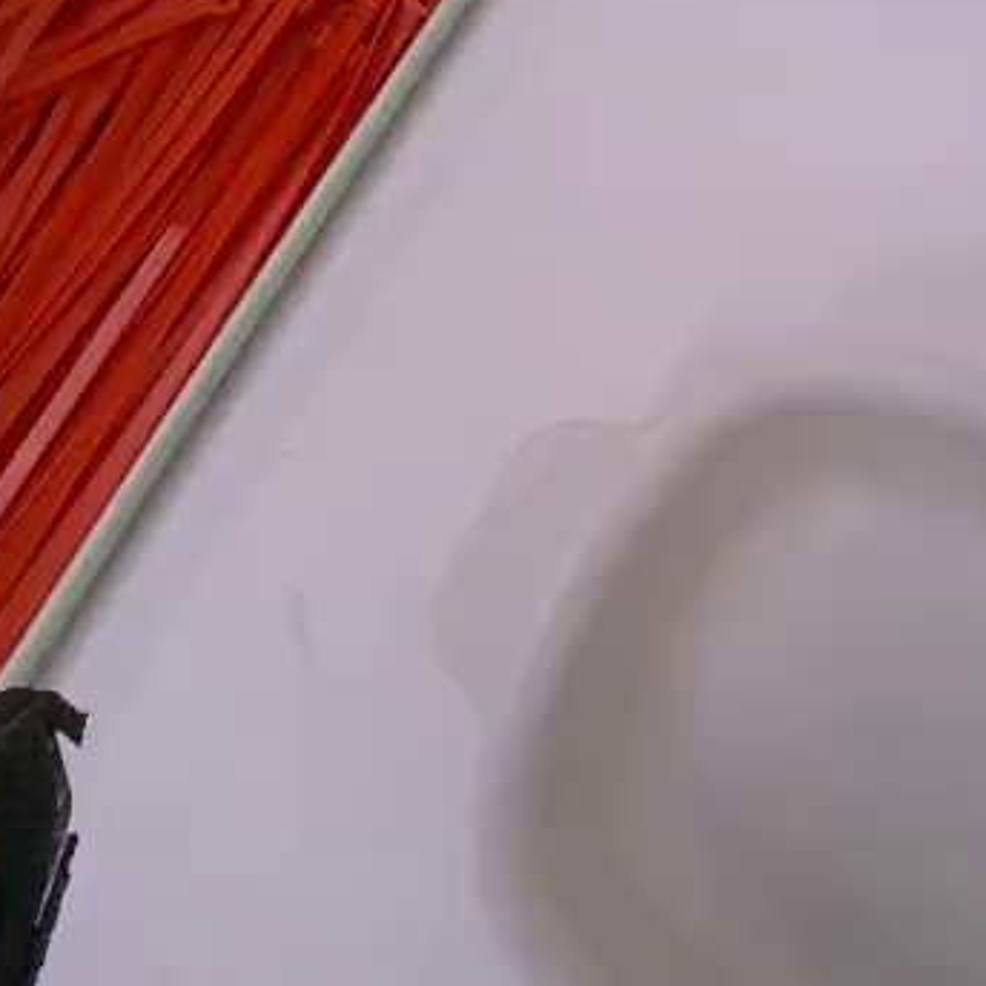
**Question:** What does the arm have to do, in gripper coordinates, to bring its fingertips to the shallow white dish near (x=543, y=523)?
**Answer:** left 0.6 in, then down 2.5 in, then forward 4.8 in

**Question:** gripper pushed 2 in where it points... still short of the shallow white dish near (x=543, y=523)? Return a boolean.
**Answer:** true

